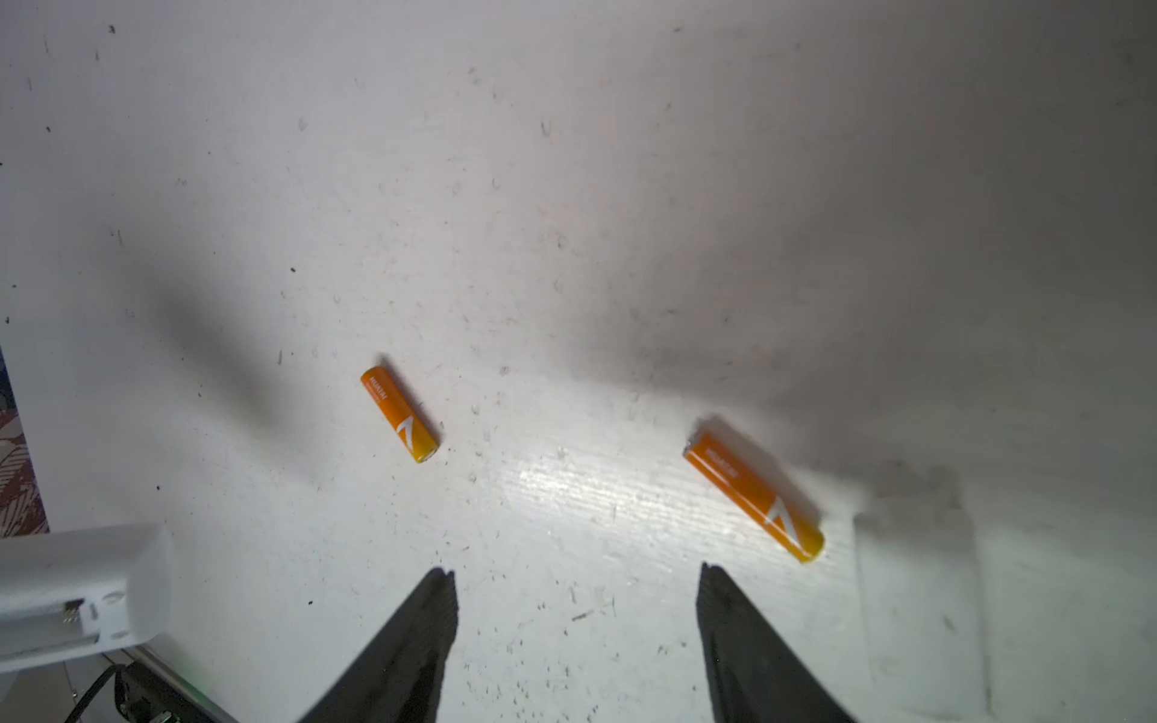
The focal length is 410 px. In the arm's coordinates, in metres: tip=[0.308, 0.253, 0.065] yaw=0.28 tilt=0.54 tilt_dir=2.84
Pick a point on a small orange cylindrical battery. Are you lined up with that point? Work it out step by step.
Small orange cylindrical battery: at (407, 425)
Where the gripper would land: (639, 486)
Error right in the image: about -0.096 m
Error up in the image: about 0.011 m
Image right, in the arm's axes = (cos(yaw), sin(yaw)) = (cos(0.28), sin(0.28)) = (0.961, 0.276)
Image up, in the arm's axes = (-sin(yaw), cos(yaw)) = (-0.276, 0.961)
Move = error right * image right + error up * image up = -0.096 * (0.961, 0.276) + 0.011 * (-0.276, 0.961) = (-0.095, -0.016) m
Target = tip + move = (0.308, 0.253) + (-0.095, -0.016) = (0.213, 0.237) m
Distance to move = sqrt((-0.095)^2 + (-0.016)^2) = 0.096 m
Lined up (within 0.02 m)? 0.096 >= 0.02, so no
